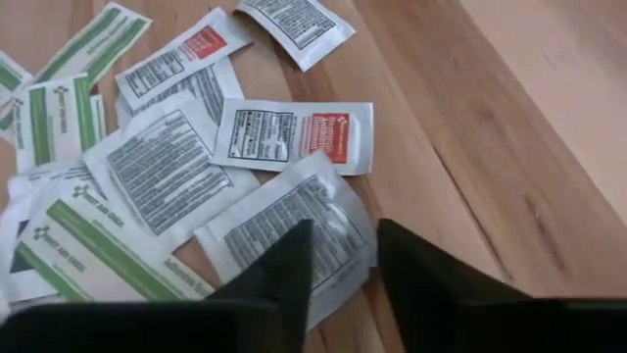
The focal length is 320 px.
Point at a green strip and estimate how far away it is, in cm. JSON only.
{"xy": [96, 241], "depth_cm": 11.9}
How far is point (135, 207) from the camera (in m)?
0.122
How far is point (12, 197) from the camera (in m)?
0.131
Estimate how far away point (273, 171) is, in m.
0.122
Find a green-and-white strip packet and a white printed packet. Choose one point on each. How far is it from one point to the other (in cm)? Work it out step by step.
Green-and-white strip packet: pixel (57, 124), depth ≈ 14.4 cm
White printed packet: pixel (272, 131), depth ≈ 12.8 cm
Offset across the image ≈ 10.2 cm
Depth offset = 14.4 - 12.8 = 1.6 cm
Distance = √(offset across the image² + depth offset²) = √(10.2² + 1.6²) = 10.3 cm
